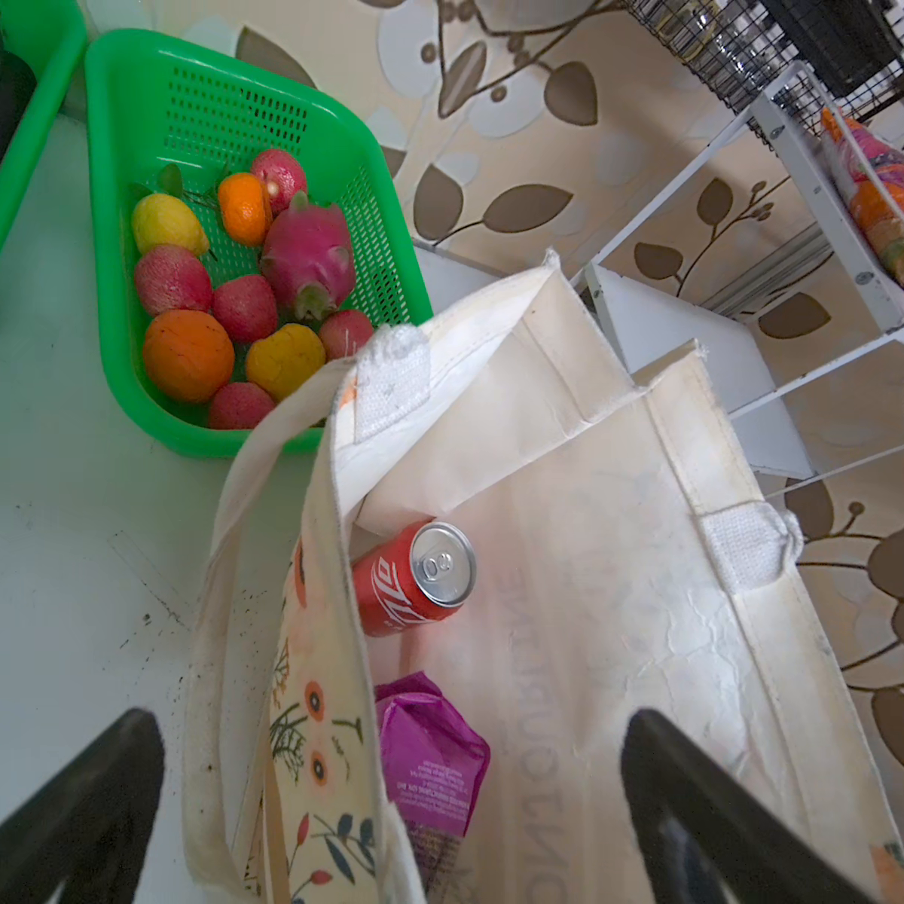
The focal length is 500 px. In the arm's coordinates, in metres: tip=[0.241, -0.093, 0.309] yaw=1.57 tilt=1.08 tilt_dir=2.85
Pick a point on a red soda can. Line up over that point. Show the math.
Red soda can: pixel (413, 575)
Going straight down, the gripper lands at: (162, 769)
Gap right in the image ≈ 0.115 m
Gap up in the image ≈ 0.099 m
Image right, in the arm's axes = (cos(yaw), sin(yaw)) = (cos(1.57), sin(1.57)) = (0.001, 1.000)
Image up, in the arm's axes = (-sin(yaw), cos(yaw)) = (-1.000, 0.001)
Move = gap right × image right + gap up × image up = 0.115 × (0.001, 1.000) + 0.099 × (-1.000, 0.001) = (-0.099, 0.115) m
Goal = tip + move = (0.241, -0.093) + (-0.099, 0.115) = (0.142, 0.022) m
Length of the move = √((-0.099)² + 0.115²) = 0.152 m
Lined up to begin with (within 0.02 m)? 0.152 ≥ 0.02, so no
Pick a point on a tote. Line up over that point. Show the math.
Tote: pixel (639, 600)
Going straight down, the gripper lands at: (162, 769)
Gap right in the image ≈ 0.200 m
Gap up in the image ≈ 0.071 m
Image right, in the arm's axes = (cos(yaw), sin(yaw)) = (cos(1.57), sin(1.57)) = (0.001, 1.000)
Image up, in the arm's axes = (-sin(yaw), cos(yaw)) = (-1.000, 0.001)
Move = gap right × image right + gap up × image up = 0.200 × (0.001, 1.000) + 0.071 × (-1.000, 0.001) = (-0.071, 0.200) m
Goal = tip + move = (0.241, -0.093) + (-0.071, 0.200) = (0.170, 0.107) m
Length of the move = √((-0.071)² + 0.200²) = 0.212 m
Lined up to begin with (within 0.02 m)? 0.212 ≥ 0.02, so no
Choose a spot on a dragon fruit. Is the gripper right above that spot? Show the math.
Dragon fruit: pixel (308, 265)
Going straight down, the gripper lands at: (162, 769)
Gap right in the image ≈ 0.029 m
Gap up in the image ≈ 0.347 m
Image right, in the arm's axes = (cos(yaw), sin(yaw)) = (cos(1.57), sin(1.57)) = (0.001, 1.000)
Image up, in the arm's axes = (-sin(yaw), cos(yaw)) = (-1.000, 0.001)
Move = gap right × image right + gap up × image up = 0.029 × (0.001, 1.000) + 0.347 × (-1.000, 0.001) = (-0.347, 0.029) m
Goal = tip + move = (0.241, -0.093) + (-0.347, 0.029) = (-0.106, -0.064) m
Length of the move = √((-0.347)² + 0.029²) = 0.348 m
Lined up (within 0.02 m)? 0.348 ≥ 0.02, so no
